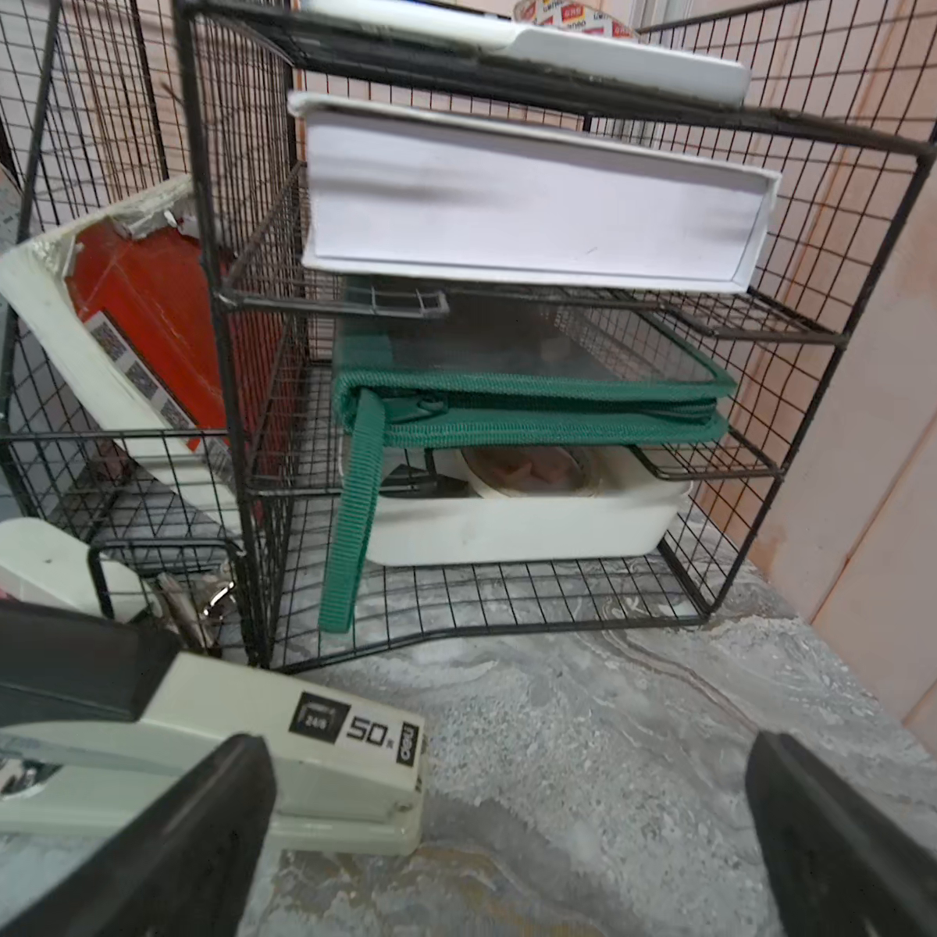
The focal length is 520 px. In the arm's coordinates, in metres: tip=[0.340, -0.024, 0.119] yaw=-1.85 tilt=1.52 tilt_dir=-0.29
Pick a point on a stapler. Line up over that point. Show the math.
Stapler: pixel (78, 700)
Where the gripper would land: below the picture
Offset right in the picture ~ -0.116 m
Offset up in the picture ~ 0.035 m
Picture right, in the arm's axes = (cos(yaw), sin(yaw)) = (cos(-1.85), sin(-1.85)) = (-0.276, -0.961)
Picture up, in the arm's axes = (-sin(yaw), cos(yaw)) = (0.961, -0.276)
Move = offset right * picture right + offset up * picture up = -0.116 * (-0.276, -0.961) + 0.035 * (0.961, -0.276) = (0.066, 0.102) m
Target = tip + move = (0.340, -0.024) + (0.066, 0.102) = (0.406, 0.078) m
Distance to move = sqrt(0.066**2 + 0.102**2) = 0.121 m
Lined up before moving (within 0.02 m)? 0.121 >= 0.02, so no
